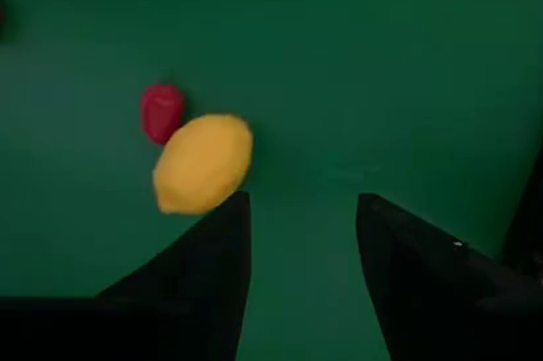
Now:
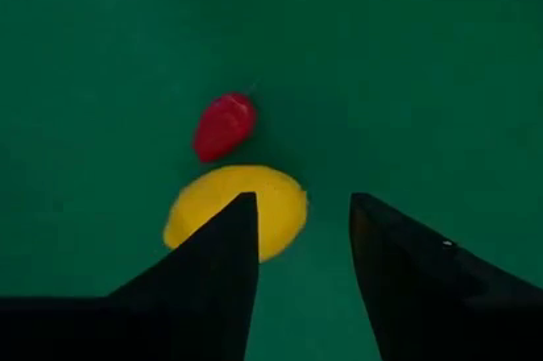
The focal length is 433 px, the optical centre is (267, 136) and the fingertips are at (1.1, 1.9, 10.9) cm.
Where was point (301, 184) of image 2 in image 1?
[239, 117]
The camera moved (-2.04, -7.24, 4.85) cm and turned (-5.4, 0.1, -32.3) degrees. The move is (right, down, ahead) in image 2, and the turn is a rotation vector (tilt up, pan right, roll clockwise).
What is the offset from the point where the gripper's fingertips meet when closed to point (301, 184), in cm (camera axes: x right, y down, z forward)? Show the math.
Same point in image 1: (239, 117)
Lens distortion: small
Without the rotation = (239, 117) rotated by (5.4, -0.1, 32.3) degrees = (264, 66)
Shift in y = 66 - 184 = -118 px
Pixels from centre = 66 - 136 = -70 px
Depth = (focal length * move down - pixels from centre * move ahead) / shift = (433 * (-7.24) - (-70) * 4.85) / (-118) = (-3134.92 - (-339.5)) / (-118) = -2795.42 / (-118) = 23.7 cm
Right of the camera = (x - centre x) * depth / focal length = (301 - 267) * 23.7 / 433 = 1.9 cm
Down from the camera = (y - centre y) * depth / focal length = (184 - 136) * 23.7 / 433 = 2.6 cm
From the fingertips = (right, down, depth) - fingertips = (1.9, 2.6, 23.7) - (1.1, 1.9, 10.9) = (0.8, 0.7, 12.8) cm
Between the fingers? no
